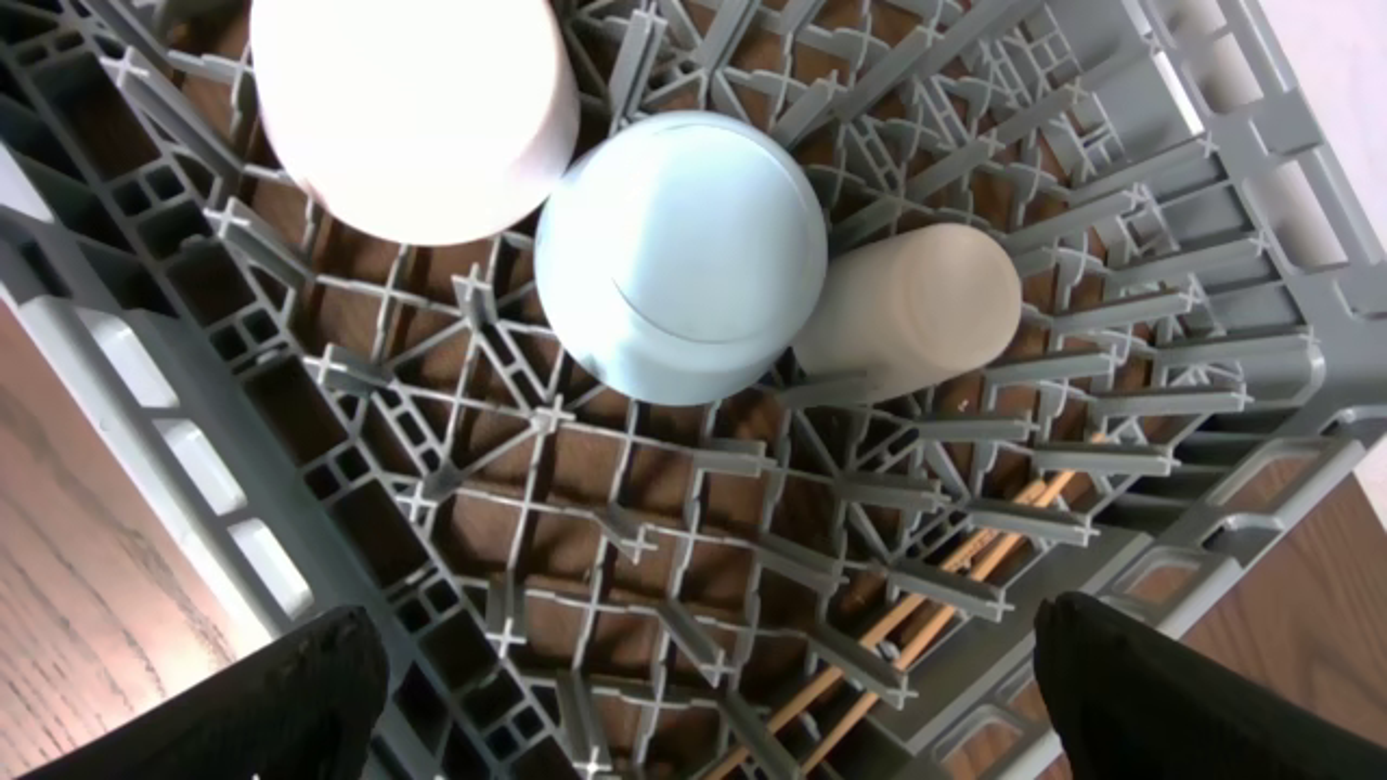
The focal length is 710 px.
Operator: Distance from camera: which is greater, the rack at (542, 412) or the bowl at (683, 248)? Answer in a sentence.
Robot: Of the pair the rack at (542, 412) and the bowl at (683, 248), the one farther out is the rack.
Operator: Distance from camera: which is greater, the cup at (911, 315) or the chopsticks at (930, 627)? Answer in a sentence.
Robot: Of the pair the cup at (911, 315) and the chopsticks at (930, 627), the one farther out is the chopsticks.
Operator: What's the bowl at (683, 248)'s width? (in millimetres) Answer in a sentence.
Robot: In reality, the bowl at (683, 248) is 112 mm wide.
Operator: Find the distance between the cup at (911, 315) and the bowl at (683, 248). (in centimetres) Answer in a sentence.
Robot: The cup at (911, 315) and the bowl at (683, 248) sit about 8.9 cm from each other.
